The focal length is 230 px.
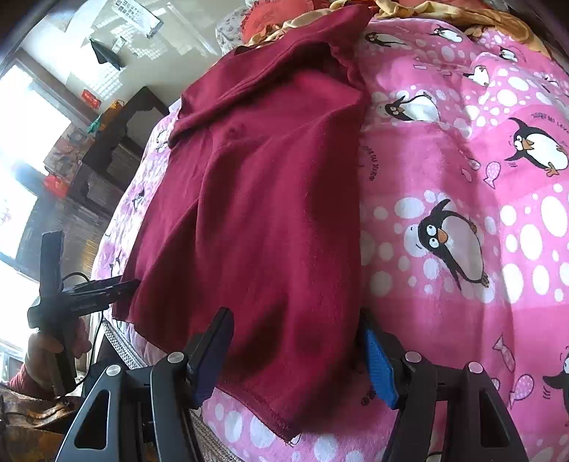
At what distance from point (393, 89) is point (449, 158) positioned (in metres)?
0.105

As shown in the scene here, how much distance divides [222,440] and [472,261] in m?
0.207

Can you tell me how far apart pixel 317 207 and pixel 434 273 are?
0.250 feet

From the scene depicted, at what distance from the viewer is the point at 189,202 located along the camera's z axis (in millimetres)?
260

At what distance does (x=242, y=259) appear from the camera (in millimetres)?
168

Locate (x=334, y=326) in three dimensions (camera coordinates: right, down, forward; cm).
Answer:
(2.4, 4.5, 10.0)

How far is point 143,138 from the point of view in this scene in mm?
1881

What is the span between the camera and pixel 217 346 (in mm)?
86

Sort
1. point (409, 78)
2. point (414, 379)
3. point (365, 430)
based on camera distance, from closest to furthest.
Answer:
point (414, 379) → point (365, 430) → point (409, 78)

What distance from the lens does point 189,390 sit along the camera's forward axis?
5.9 centimetres

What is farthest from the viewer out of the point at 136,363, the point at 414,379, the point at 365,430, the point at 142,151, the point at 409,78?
the point at 142,151

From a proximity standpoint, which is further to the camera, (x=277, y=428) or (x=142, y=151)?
(x=142, y=151)

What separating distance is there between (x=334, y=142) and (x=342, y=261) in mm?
89

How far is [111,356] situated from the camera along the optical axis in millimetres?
244

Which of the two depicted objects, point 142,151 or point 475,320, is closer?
point 475,320

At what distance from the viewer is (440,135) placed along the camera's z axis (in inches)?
5.43

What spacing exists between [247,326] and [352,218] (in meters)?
0.093

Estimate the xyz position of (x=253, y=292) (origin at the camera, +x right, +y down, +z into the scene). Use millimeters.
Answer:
(-22, 41, 151)

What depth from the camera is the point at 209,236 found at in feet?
0.629

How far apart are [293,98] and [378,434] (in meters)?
0.314

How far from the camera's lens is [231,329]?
105 mm

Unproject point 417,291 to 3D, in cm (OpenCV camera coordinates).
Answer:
(7.1, 3.0, 10.3)
